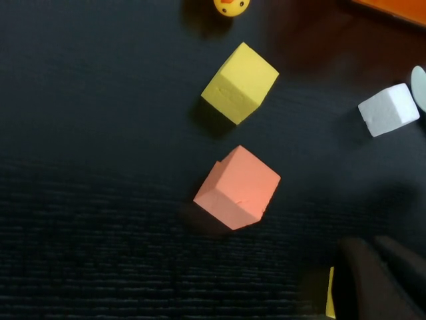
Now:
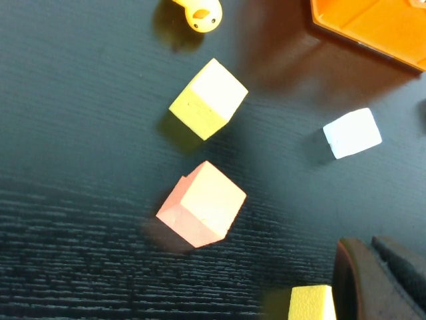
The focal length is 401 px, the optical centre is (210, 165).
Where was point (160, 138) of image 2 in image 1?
[194, 125]
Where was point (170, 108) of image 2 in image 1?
[201, 95]
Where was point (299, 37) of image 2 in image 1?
[331, 14]
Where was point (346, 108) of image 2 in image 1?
[383, 84]
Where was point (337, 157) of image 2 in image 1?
[373, 135]
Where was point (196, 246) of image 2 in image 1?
[233, 228]
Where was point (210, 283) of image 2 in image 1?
[248, 263]
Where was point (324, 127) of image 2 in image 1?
[359, 105]
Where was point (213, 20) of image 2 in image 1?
[242, 3]
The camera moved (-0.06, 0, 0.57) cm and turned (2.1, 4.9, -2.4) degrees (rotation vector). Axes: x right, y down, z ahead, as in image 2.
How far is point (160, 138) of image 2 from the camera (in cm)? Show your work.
Same point in image 1: (194, 125)
Lens distortion: small
Corrected for the turn = (194, 125) rotated by (-2.1, -4.9, 2.4) degrees = (161, 138)
Parallax in x = 161 - 160 = 1 px, too small to triangulate
Depth ≈ 29.6 cm
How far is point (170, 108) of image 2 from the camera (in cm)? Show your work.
Same point in image 1: (201, 95)
Lens distortion: small
Corrected for the turn = (201, 95) rotated by (-2.1, -4.9, 2.4) degrees = (169, 109)
Parallax in x = 169 - 170 = -1 px, too small to triangulate
Depth ≈ 30.6 cm
